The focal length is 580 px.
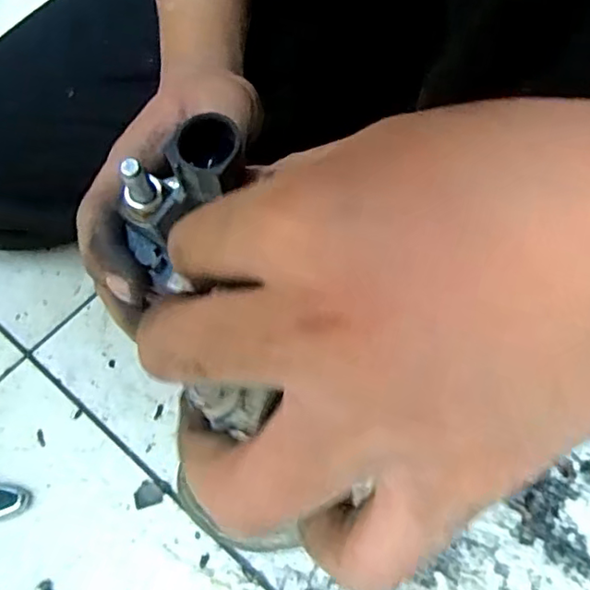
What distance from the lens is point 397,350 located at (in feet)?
0.370

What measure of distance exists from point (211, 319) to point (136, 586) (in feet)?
0.931

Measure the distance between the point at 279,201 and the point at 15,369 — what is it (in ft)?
1.195

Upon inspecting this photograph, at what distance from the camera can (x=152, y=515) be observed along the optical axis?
376mm

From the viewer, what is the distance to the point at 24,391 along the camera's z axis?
411 mm

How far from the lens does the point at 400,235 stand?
0.363 ft

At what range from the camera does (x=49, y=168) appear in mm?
405

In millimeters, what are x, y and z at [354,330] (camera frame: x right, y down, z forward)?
(11, 5, 112)

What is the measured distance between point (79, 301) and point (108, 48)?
0.634 ft

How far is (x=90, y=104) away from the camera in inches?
16.26

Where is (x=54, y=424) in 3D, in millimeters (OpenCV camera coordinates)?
(-158, 77, 400)

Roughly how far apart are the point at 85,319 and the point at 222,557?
187 millimetres

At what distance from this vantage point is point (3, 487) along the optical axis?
0.370m

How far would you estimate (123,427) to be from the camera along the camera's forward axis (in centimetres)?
40.2

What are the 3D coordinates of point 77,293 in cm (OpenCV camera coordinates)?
(-16.8, -0.8, 45.0)

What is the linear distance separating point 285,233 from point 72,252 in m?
0.399

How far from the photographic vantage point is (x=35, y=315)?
44.0 cm
